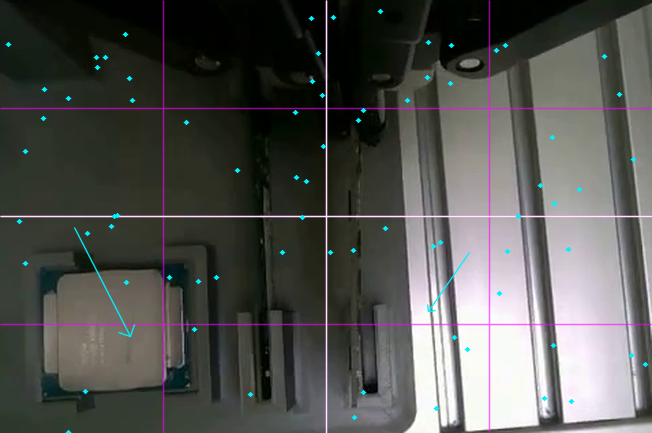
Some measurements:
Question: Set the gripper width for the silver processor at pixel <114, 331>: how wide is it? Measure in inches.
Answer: 1.9 inches

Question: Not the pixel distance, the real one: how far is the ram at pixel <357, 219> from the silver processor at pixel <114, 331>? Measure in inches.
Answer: 3.6 inches

